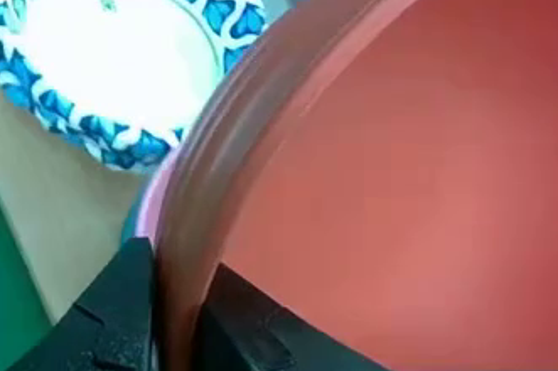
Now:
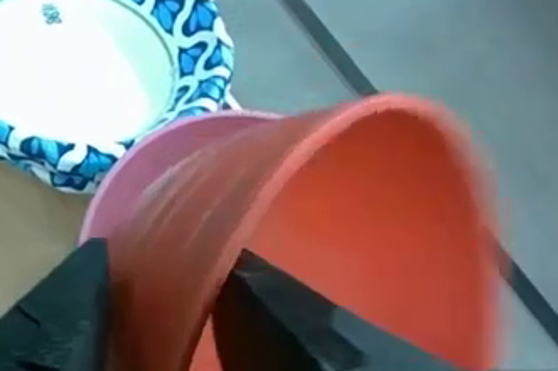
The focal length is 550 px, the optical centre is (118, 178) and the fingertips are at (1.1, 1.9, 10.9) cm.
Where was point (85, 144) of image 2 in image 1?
[139, 127]
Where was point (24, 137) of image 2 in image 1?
[84, 114]
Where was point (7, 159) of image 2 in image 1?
[64, 132]
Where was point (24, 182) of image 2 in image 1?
[72, 156]
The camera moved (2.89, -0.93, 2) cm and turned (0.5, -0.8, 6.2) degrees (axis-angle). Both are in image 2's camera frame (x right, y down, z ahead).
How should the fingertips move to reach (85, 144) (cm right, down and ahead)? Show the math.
Same point in image 1: (139, 127)
Lens distortion: small
Without the rotation = (139, 127) rotated by (-0.5, 0.8, -6.2) degrees = (141, 129)
Parallax in x = 141 - 85 = 56 px
Pixels from centre = 141 - 118 = 23 px
Depth = (focal length · move right - pixels from centre · move ahead) / parallax = (550 · 2.89 - 23 · 2) / 56 = (1589.5 - 46) / 56 = 1543.5 / 56 = 27.6 cm
Right of the camera = (x - centre x) · depth / focal length = (85 - 118) · 27.6 / 550 = -1.7 cm
Down from the camera = (y - centre y) · depth / focal length = (144 - 178) · 27.6 / 550 = -1.7 cm
Offset = (right, down, depth) - fingertips = (-1.7, -1.7, 27.6) - (1.1, 1.9, 10.9) = (-2.8, -3.6, 16.7) cm
Would closing now pinch that exact spot? no
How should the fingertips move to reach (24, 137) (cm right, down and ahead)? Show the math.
Same point in image 1: (84, 114)
Lens distortion: small
Without the rotation = (84, 114) rotated by (-0.5, 0.8, -6.2) degrees = (85, 123)
Parallax in x = 85 - 24 = 61 px
Pixels from centre = 85 - 118 = -33 px
Depth = (focal length · move right - pixels from centre · move ahead) / parallax = (550 · 2.89 - (-33) · 2) / 61 = (1589.5 - (-66)) / 61 = 1655.5 / 61 = 27.1 cm
Right of the camera = (x - centre x) · depth / focal length = (24 - 118) · 27.1 / 550 = -4.6 cm
Down from the camera = (y - centre y) · depth / focal length = (137 - 178) · 27.1 / 550 = -2.0 cm
Offset = (right, down, depth) - fingertips = (-4.6, -2.0, 27.1) - (1.1, 1.9, 10.9) = (-5.7, -3.9, 16.2) cm
Would closing now pinch that exact spot? no
